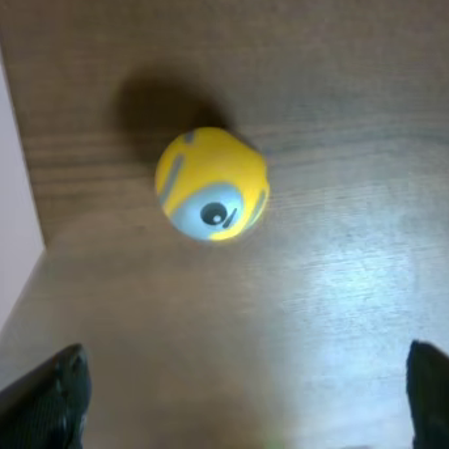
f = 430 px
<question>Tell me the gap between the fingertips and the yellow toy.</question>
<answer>11.1 centimeters</answer>
